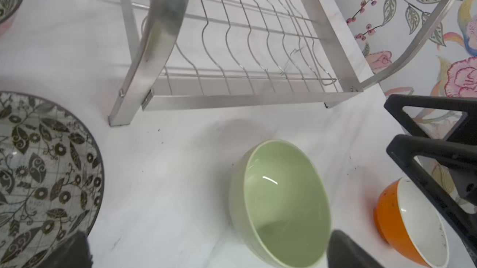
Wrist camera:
From the viewpoint of this photo, the bowl @ [277, 196] is 30 centimeters away.
Lining my fingers up with the bowl @ [277, 196] takes a sideways move of 9 centimeters right.
